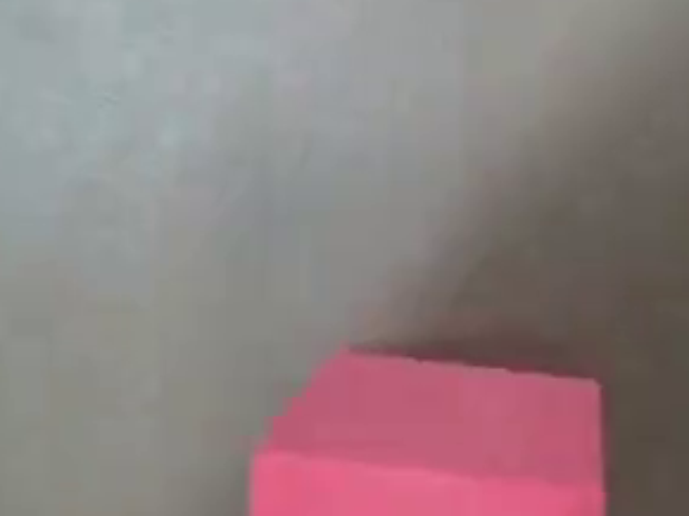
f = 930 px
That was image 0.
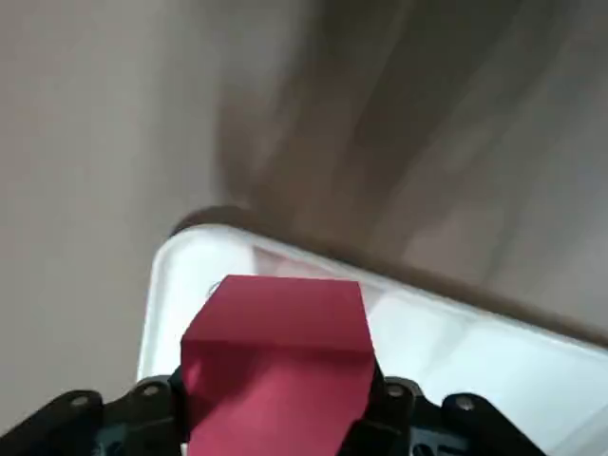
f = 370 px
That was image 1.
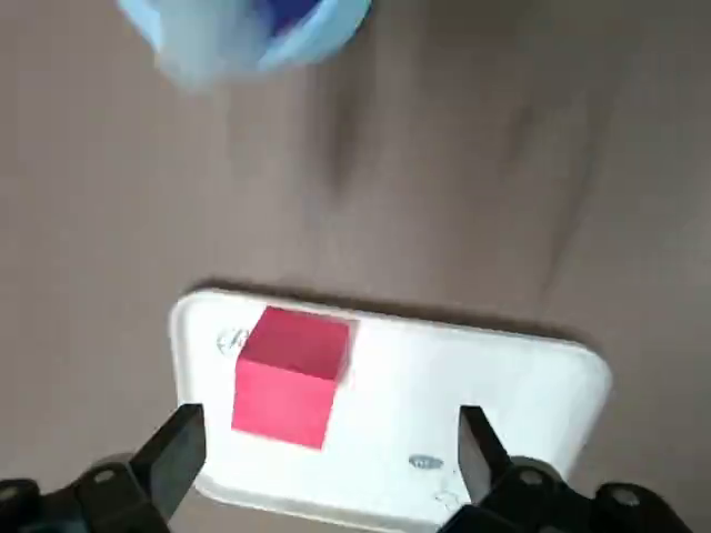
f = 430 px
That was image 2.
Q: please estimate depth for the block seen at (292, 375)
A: Roughly 10.5 inches
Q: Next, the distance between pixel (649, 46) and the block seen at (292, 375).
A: Roughly 10.5 inches
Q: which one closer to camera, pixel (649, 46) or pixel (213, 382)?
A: Pixel (649, 46)
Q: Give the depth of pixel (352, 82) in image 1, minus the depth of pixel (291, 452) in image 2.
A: -8.8 inches
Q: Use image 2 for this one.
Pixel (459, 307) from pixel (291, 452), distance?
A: Roughly 7.9 inches
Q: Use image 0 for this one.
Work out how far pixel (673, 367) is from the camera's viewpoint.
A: Roughly 7.6 inches
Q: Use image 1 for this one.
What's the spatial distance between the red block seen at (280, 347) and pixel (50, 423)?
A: Roughly 2.4 inches
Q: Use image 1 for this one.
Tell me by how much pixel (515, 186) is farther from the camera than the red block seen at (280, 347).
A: Roughly 2.2 inches
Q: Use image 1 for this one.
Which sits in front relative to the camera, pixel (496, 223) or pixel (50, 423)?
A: Pixel (50, 423)
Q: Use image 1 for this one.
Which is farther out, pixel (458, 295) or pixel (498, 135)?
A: Pixel (458, 295)
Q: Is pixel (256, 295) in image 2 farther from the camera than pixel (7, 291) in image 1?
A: Yes
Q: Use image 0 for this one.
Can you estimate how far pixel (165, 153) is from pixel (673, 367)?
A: Roughly 4.8 inches
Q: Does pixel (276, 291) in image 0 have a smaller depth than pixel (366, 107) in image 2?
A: Yes
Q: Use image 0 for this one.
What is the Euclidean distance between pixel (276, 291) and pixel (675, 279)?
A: Roughly 3.5 inches
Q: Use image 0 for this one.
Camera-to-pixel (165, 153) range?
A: Roughly 8.4 inches
